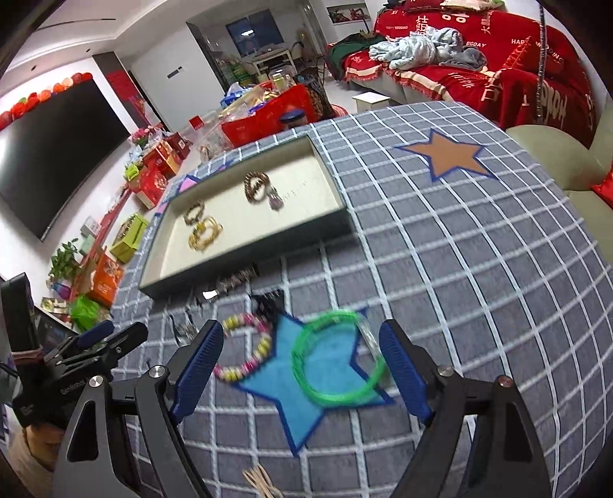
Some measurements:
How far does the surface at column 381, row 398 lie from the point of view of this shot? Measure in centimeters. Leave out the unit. 15
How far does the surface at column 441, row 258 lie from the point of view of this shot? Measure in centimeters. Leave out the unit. 19
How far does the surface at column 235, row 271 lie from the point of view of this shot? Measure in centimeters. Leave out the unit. 27
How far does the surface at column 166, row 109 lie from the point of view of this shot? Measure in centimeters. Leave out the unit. 333
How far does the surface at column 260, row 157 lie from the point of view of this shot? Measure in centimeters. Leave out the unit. 37
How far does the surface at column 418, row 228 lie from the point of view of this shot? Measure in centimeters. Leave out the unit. 22
